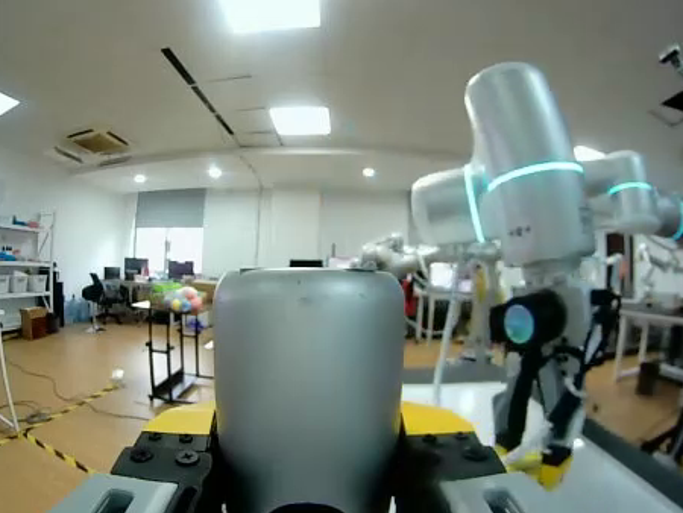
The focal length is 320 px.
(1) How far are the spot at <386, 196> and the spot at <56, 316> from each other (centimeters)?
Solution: About 535.4 centimeters.
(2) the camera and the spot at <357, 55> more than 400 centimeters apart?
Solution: No.
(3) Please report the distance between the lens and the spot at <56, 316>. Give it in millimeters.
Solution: About 3125 millimeters.
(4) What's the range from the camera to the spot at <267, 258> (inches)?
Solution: About 194.4 inches.
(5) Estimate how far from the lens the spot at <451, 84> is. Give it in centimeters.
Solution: About 242.9 centimeters.
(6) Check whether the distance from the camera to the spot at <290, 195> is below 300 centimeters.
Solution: No.
